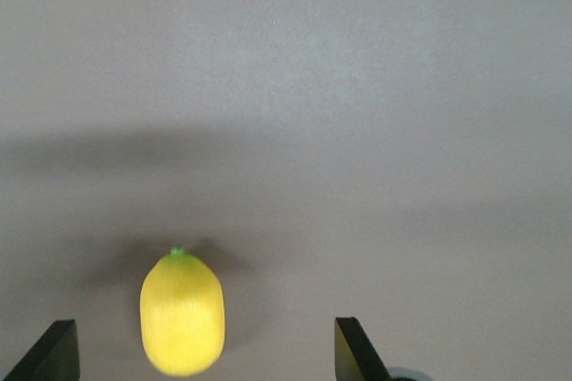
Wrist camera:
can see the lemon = Yes.
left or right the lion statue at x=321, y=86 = Not visible.
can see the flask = No.
